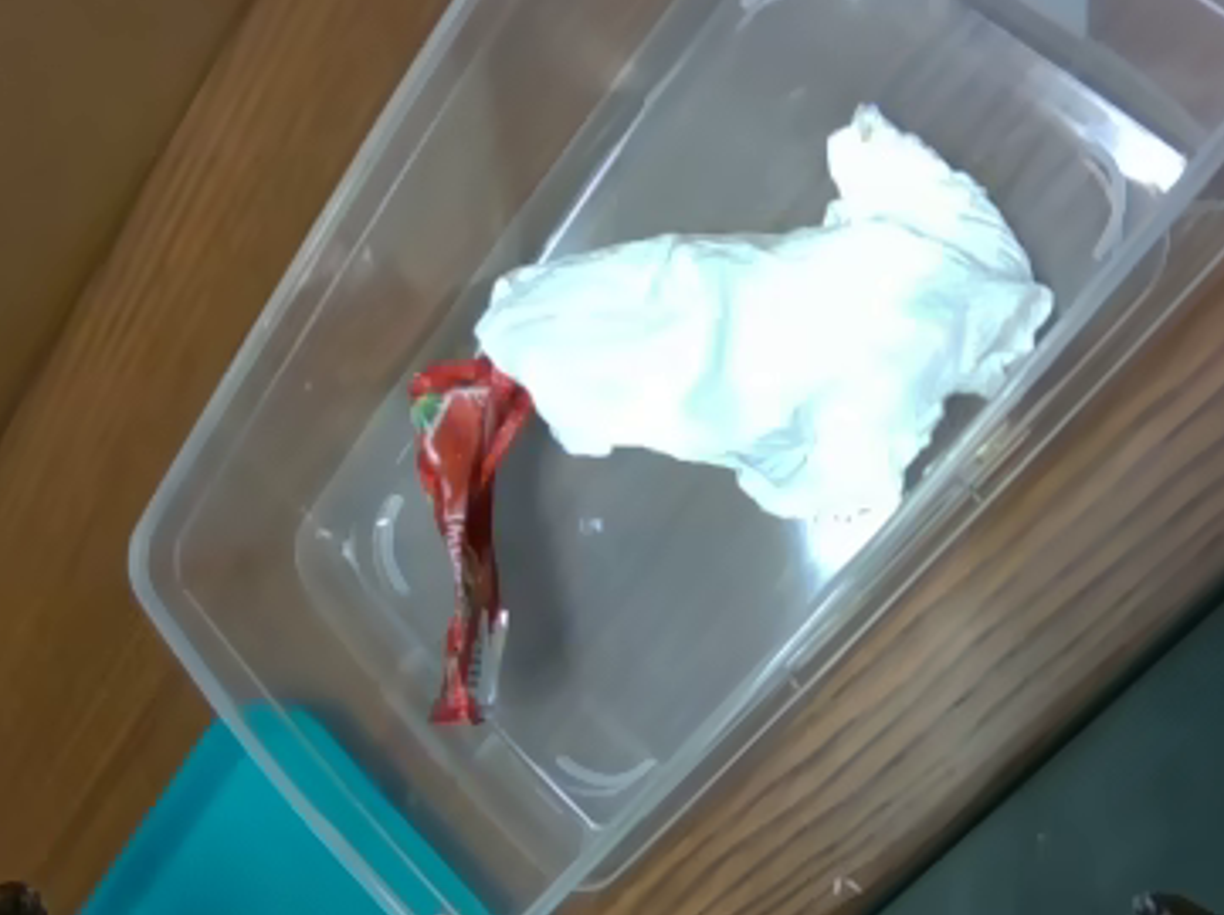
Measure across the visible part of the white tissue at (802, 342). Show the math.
Actual size ≈ 15.7 cm
Edges: (571, 451), (1016, 242)
Apparent size = sqrt((1016 - 571)^2 + (451 - 242)^2) = 492 px
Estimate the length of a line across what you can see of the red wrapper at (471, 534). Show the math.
Actual size ≈ 13.1 cm
Edges: (471, 360), (471, 723)
Apparent size = 723 - 360 = 363 px
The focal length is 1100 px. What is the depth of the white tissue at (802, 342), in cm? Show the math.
Distance from the camera = focal length * actual size / apparent size = 1100 * 15.7 / 492 = 35.1 cm
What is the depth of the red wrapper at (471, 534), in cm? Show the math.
Distance from the camera = focal length * actual size / apparent size = 1100 * 13.1 / 363 = 39.7 cm
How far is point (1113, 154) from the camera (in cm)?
32.2
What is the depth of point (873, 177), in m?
0.325
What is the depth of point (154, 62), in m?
0.465
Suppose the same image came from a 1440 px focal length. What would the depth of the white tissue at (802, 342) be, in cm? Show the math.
Distance from the camera = focal length * actual size / apparent size = 1440 * 15.7 / 492 = 46.0 cm
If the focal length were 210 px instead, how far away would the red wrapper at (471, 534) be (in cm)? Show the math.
Distance from the camera = focal length * actual size / apparent size = 210 * 13.1 / 363 = 7.6 cm
